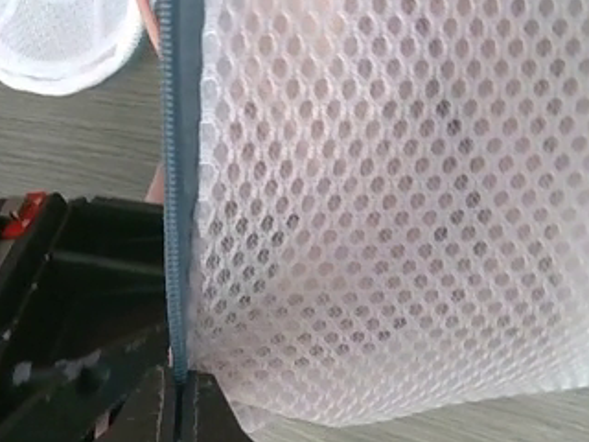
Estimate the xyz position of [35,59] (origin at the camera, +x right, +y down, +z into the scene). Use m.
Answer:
(-0.110, -0.069, 0.303)

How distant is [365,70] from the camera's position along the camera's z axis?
0.445 ft

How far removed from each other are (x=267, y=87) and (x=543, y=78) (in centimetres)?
5.4

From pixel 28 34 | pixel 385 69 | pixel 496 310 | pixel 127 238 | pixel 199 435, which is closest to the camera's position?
pixel 199 435

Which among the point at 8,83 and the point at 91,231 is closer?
the point at 91,231

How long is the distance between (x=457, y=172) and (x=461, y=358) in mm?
43

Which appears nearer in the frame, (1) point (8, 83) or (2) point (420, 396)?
(2) point (420, 396)

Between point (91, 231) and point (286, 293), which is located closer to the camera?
point (286, 293)

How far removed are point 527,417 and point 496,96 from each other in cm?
16.2

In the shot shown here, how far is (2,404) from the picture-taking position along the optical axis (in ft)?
0.530

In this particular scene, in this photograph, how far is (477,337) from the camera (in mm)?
159

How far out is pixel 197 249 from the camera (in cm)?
13.0

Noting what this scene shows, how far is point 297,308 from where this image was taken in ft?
0.464

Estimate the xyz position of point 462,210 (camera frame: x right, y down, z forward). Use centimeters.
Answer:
(3.2, -0.2, 14.7)

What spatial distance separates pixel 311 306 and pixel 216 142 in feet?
0.127

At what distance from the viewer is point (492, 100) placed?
144 millimetres

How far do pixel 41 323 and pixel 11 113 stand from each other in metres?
0.183

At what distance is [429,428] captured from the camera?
28.9 centimetres

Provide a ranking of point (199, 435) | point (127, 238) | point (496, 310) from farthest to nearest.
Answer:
point (127, 238) → point (496, 310) → point (199, 435)

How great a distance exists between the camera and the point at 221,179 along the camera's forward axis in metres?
0.127

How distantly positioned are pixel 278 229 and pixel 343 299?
22 millimetres

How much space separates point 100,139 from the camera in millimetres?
314

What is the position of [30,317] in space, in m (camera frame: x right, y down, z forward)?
(-0.068, 0.025, 0.179)
